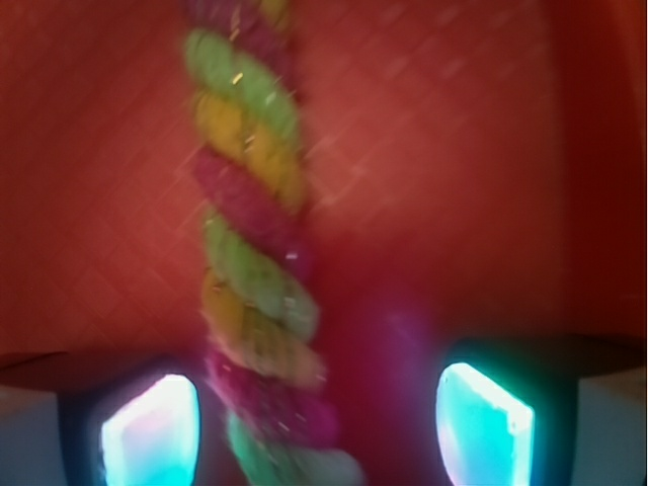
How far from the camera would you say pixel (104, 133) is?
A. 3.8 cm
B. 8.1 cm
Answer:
B. 8.1 cm
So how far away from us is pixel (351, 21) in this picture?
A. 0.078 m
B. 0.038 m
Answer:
A. 0.078 m
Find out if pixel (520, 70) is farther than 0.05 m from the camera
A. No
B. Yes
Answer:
B. Yes
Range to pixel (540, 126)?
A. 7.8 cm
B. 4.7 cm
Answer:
A. 7.8 cm
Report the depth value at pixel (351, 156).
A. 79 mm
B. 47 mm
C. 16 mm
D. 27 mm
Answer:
A. 79 mm
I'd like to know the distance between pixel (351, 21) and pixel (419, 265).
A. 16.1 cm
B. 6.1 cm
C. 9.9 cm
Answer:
B. 6.1 cm
